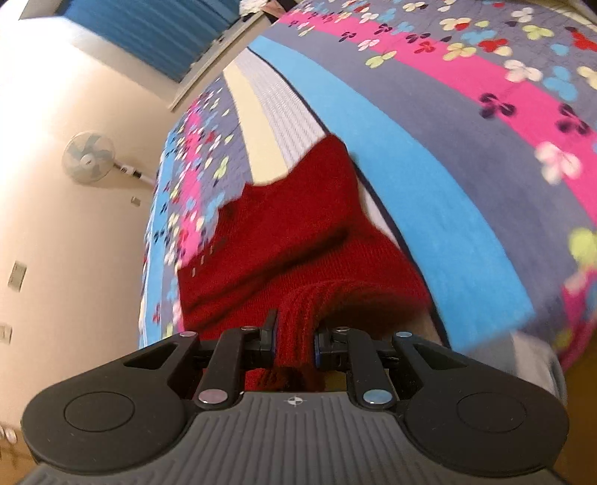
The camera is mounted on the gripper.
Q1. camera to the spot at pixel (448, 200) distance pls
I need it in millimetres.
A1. approximately 314 millimetres

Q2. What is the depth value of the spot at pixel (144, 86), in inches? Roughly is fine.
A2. approximately 67 inches

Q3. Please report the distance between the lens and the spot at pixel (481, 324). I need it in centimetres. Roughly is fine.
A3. approximately 25 centimetres

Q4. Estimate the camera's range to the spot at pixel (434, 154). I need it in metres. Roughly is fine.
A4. approximately 0.35 metres

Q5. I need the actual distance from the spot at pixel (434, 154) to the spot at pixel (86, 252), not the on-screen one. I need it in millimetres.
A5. approximately 1970 millimetres

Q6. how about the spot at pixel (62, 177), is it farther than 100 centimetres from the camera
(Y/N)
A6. Y

